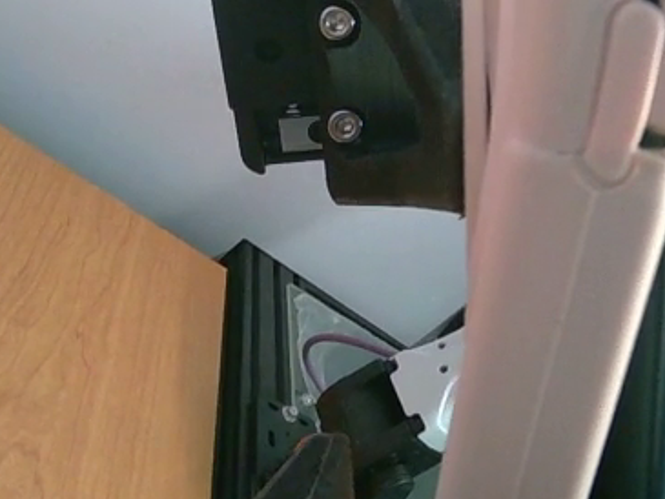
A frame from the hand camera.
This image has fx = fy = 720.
The scene depth at pixel (x=92, y=357) is 21.2 inches.
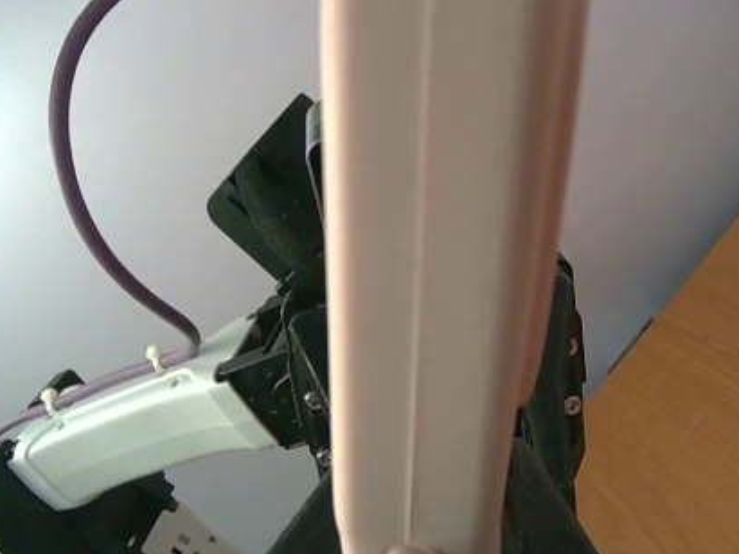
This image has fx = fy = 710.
The scene depth at pixel (x=106, y=126) is 29.5 inches.
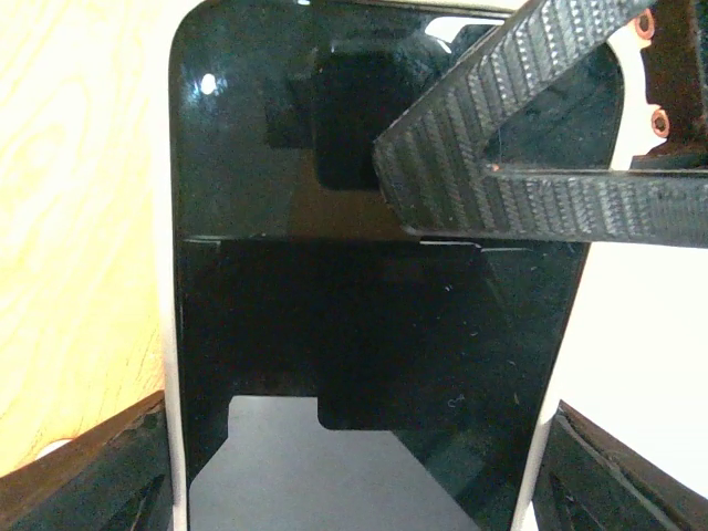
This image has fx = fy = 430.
The scene depth at pixel (x=486, y=438) is 3.5 inches.
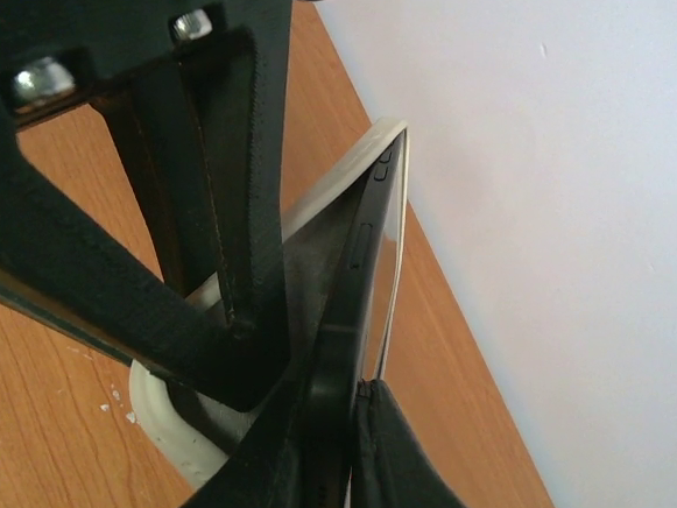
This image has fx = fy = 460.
The scene depth at pixel (x=506, y=78) is 16.9 inches.
